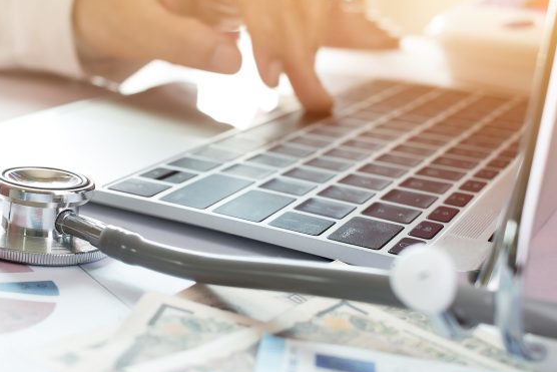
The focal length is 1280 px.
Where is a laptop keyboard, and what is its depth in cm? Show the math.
Location: (351, 166)
Opposite edges: (110, 189), (516, 142)
Apparent span = √((516 − 110)² + (189 − 142)²) = 409 px
Actual span ≈ 16.3 cm
Distance = focal length × actual span / apparent span = 1280 × 16.3 / 409 = 51.0 cm
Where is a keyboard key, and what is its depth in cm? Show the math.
Location: (206, 191)
Opposite edges: (160, 199), (250, 181)
Apparent span = √((250 − 160)² + (199 − 181)²) = 92 px
Actual span ≈ 3.3 cm
Distance = focal length × actual span / apparent span = 1280 × 3.3 / 92 = 45.9 cm
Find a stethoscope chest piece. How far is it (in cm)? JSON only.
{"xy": [31, 219], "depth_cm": 40.0}
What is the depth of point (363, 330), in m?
0.350
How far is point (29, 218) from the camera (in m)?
0.400
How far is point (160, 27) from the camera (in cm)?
65.2
